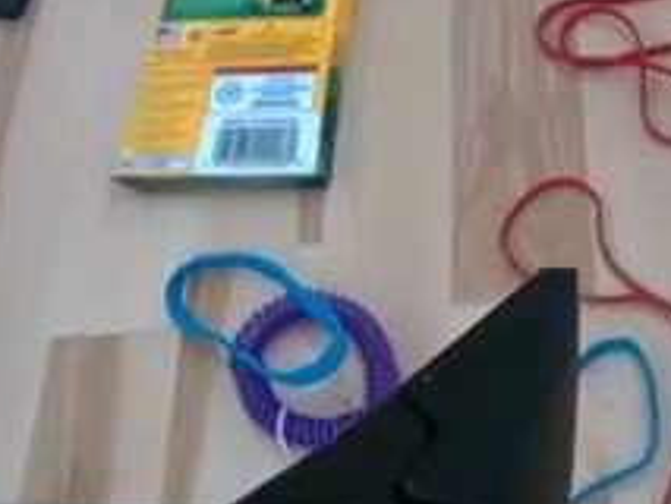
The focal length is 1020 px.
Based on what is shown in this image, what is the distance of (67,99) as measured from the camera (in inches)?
16.19

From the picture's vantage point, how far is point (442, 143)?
35.9cm

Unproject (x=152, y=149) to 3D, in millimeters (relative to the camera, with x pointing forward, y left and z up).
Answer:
(376, 60, 36)

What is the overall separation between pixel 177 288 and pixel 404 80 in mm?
105

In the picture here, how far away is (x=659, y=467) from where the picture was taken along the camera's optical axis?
0.961 ft

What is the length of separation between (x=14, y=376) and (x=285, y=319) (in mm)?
88

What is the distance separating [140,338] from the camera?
1.178ft

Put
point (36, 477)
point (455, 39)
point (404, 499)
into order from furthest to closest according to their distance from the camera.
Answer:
1. point (455, 39)
2. point (36, 477)
3. point (404, 499)

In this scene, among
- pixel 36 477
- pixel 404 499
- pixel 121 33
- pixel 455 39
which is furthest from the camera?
pixel 121 33

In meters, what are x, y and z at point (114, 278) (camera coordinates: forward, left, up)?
(0.372, 0.070, -0.008)

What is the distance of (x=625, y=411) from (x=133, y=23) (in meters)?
0.24

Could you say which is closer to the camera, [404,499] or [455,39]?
[404,499]

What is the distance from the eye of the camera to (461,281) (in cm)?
33.5

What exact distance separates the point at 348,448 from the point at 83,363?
11.92 inches

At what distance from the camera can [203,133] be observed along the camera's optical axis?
0.37 meters

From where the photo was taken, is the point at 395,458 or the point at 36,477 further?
the point at 36,477

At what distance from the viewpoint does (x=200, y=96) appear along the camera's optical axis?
0.38 meters

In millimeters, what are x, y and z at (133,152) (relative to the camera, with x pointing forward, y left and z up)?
(377, 66, 35)

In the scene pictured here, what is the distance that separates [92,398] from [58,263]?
0.171ft

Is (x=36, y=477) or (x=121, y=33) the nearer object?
(x=36, y=477)

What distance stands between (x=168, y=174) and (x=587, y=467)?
0.17 metres

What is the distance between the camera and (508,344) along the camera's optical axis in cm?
8.4

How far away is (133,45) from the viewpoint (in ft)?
1.36
